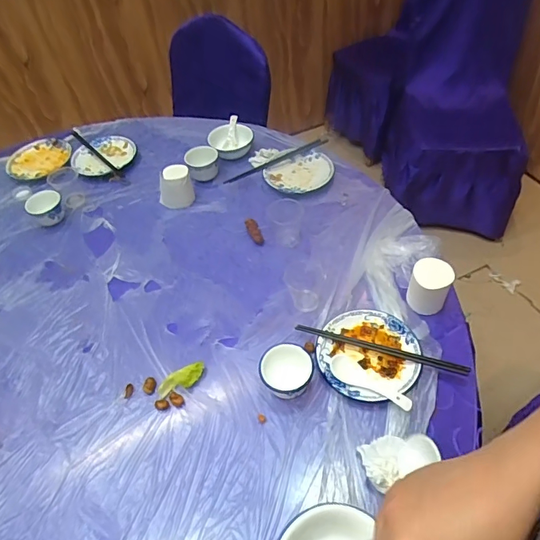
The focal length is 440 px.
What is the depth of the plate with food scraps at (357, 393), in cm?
68.0
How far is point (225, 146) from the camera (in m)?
1.027
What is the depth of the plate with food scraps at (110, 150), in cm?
106.9
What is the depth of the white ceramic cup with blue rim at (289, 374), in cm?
65.9
